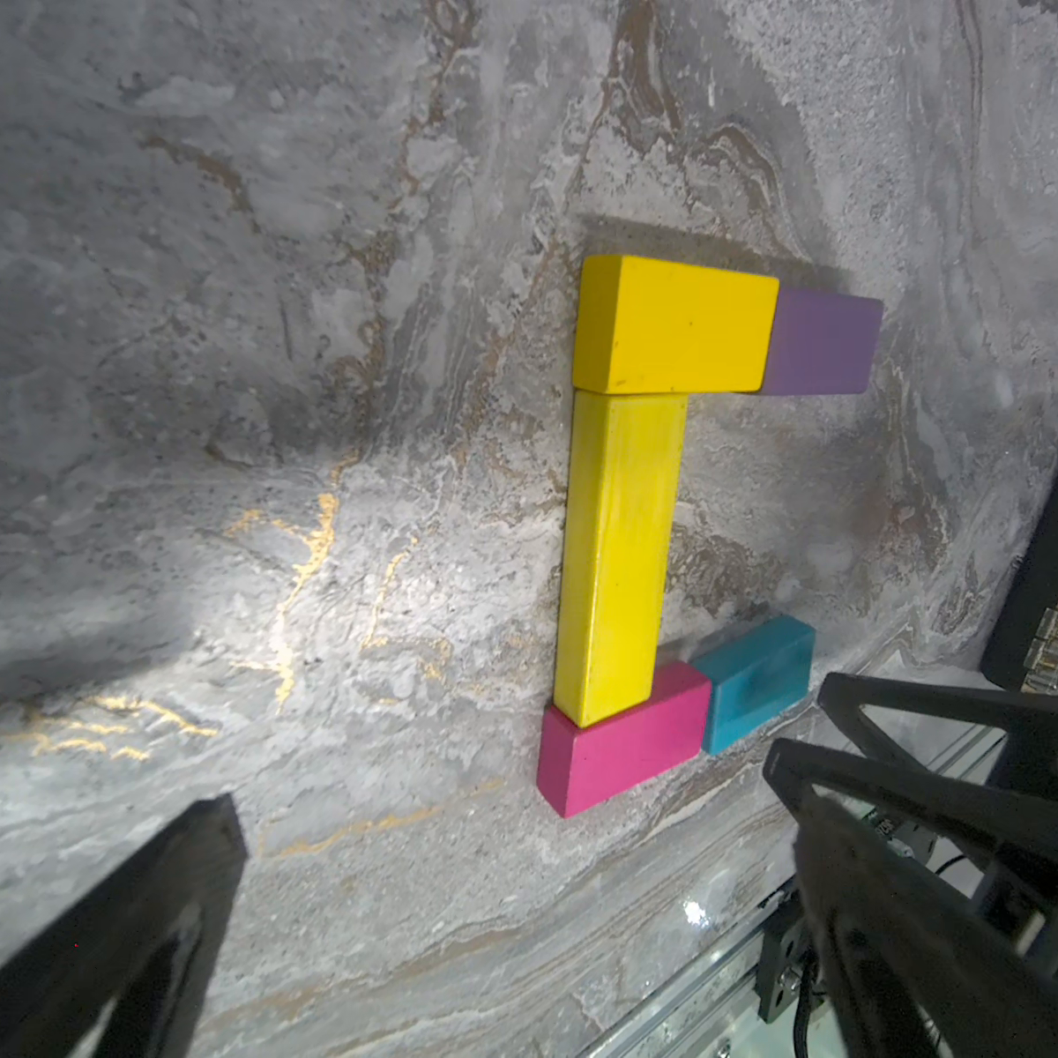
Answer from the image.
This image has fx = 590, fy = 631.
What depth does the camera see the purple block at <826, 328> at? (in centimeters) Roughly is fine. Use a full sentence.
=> Along the camera's viewing axis, the purple block at <826, 328> is 18 centimeters out.
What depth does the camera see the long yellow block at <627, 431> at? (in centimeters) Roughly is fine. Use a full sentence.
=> Along the camera's viewing axis, the long yellow block at <627, 431> is 15 centimeters out.
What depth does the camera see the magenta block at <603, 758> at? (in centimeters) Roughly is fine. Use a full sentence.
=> Along the camera's viewing axis, the magenta block at <603, 758> is 18 centimeters out.
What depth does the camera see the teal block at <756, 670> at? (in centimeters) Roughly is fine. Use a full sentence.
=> Along the camera's viewing axis, the teal block at <756, 670> is 21 centimeters out.
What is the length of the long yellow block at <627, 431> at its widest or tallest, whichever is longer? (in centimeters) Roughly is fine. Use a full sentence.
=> Lengthwise, the long yellow block at <627, 431> comes in at around 9 centimeters.
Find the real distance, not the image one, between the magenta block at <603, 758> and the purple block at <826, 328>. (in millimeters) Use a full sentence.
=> The real-world distance between the magenta block at <603, 758> and the purple block at <826, 328> is approximately 141 millimeters.
